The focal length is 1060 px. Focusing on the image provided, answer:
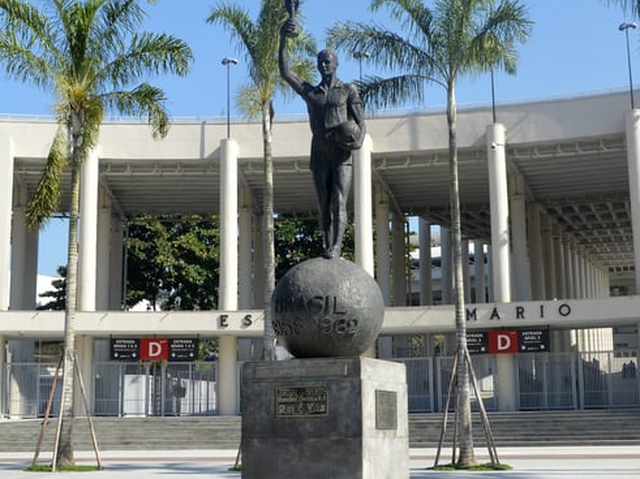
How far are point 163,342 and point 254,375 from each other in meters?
27.3

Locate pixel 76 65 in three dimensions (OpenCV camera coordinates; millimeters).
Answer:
(-5542, -3961, 24129)

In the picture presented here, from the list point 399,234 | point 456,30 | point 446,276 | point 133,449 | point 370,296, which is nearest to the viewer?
point 370,296

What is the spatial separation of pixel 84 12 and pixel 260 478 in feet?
46.0

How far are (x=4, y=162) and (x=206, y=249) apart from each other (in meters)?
15.5

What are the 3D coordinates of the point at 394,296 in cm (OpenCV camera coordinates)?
(339, 258, 4814)

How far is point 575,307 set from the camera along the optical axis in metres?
36.3

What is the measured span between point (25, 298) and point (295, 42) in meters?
24.3

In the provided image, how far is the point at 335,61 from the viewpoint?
48.7 feet

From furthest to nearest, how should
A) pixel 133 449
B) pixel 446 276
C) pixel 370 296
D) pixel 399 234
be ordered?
1. pixel 446 276
2. pixel 399 234
3. pixel 133 449
4. pixel 370 296

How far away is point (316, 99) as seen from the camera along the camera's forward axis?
577 inches

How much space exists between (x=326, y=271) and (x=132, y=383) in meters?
29.7

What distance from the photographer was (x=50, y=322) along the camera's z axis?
38.4m

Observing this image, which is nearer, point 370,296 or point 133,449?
point 370,296

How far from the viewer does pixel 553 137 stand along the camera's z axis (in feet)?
128

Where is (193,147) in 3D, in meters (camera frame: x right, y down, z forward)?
(-4.94, -3.60, 41.42)

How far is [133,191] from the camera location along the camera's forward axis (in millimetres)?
46097

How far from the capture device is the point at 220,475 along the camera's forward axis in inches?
810

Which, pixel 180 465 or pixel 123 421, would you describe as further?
pixel 123 421

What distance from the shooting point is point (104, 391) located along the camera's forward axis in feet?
136

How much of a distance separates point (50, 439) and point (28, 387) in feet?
27.0

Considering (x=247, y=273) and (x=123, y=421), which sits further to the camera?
(x=247, y=273)

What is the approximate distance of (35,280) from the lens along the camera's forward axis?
4520 centimetres
